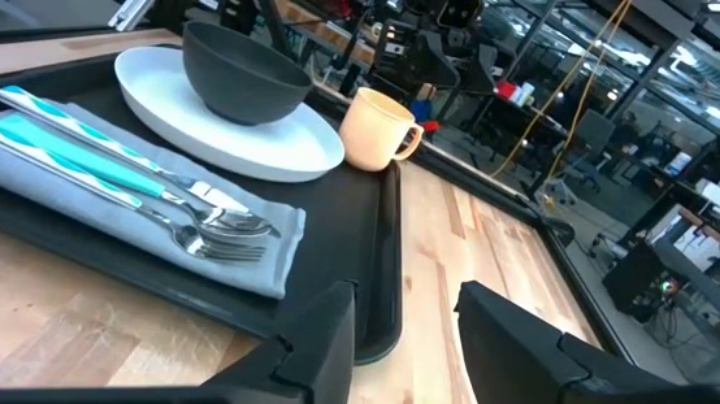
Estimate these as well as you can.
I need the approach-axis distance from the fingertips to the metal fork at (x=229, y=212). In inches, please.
8.7

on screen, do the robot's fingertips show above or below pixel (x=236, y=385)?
above

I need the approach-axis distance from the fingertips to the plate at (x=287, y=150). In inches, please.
15.3

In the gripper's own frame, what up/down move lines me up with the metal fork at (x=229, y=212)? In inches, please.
1.9 down

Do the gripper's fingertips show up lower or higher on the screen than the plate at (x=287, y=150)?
lower

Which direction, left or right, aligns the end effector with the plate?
left

